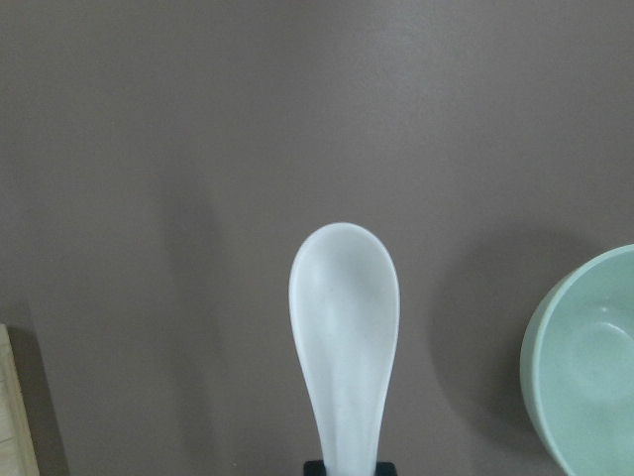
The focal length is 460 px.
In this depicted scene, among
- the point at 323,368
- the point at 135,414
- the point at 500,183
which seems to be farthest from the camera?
the point at 500,183

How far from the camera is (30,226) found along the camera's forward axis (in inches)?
11.04

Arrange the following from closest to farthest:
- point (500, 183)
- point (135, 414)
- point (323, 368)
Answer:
point (323, 368), point (135, 414), point (500, 183)

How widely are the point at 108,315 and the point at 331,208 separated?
0.483 feet

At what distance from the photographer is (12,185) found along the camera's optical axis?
0.934 ft

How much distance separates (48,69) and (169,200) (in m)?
0.121

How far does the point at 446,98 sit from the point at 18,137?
0.273 metres

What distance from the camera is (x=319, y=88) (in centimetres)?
29.7

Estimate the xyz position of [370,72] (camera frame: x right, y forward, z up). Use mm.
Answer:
(35, 299, 109)

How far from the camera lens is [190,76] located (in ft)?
0.976

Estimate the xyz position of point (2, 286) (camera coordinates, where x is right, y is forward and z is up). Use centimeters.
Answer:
(-18.8, 27.4, -2.7)

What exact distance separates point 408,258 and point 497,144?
0.094 m

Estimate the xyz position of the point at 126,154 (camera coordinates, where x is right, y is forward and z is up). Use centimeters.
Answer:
(-12.0, 28.9, 5.4)

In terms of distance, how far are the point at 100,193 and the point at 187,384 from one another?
0.128m

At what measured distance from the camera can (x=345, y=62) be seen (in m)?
0.300

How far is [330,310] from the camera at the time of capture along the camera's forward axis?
0.539 ft

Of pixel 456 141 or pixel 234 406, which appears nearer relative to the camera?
pixel 234 406

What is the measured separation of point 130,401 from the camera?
0.264 metres

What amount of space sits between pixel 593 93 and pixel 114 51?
12.34 inches

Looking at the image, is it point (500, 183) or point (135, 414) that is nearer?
point (135, 414)

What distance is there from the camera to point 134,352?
0.882 ft

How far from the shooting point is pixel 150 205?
28.3 cm

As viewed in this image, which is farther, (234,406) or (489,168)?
(489,168)
